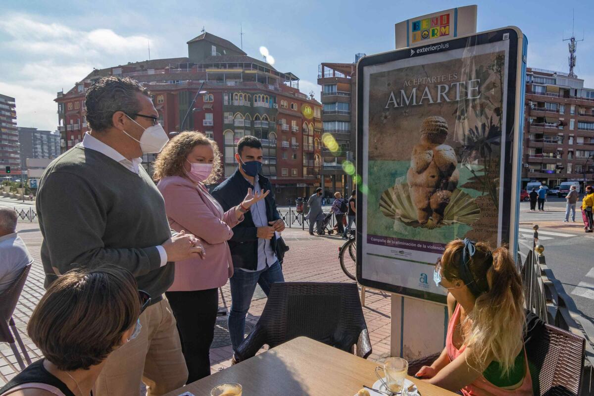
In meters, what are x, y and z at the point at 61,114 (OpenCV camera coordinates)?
(-40.94, -14.56, 61.25)

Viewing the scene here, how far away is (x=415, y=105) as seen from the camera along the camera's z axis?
2607 millimetres

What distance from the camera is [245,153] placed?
312cm

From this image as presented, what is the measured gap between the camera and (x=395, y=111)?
271 centimetres

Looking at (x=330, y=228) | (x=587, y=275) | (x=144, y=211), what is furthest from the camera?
(x=330, y=228)

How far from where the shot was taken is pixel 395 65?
2.69 m

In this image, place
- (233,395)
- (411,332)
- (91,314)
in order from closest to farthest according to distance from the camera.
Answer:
1. (91,314)
2. (233,395)
3. (411,332)

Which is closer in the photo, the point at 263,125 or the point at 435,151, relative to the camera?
the point at 435,151

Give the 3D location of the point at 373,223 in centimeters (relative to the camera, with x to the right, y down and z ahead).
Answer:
(63, 22, 293)

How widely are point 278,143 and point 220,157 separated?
5039 centimetres

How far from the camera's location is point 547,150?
57.9 metres

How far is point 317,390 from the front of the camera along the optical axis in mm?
1532

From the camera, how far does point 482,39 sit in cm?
226

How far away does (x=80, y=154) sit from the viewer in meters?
1.60

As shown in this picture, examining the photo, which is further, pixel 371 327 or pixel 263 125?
pixel 263 125

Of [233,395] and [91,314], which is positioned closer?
[91,314]

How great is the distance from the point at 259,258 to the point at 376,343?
1701 millimetres

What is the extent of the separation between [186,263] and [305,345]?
0.92 metres

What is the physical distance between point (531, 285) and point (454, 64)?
2705 millimetres

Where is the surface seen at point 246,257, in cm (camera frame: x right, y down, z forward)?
(-42, 50, 296)

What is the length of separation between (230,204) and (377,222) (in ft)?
4.25

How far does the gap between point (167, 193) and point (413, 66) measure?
198 centimetres

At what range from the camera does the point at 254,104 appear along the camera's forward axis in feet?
166
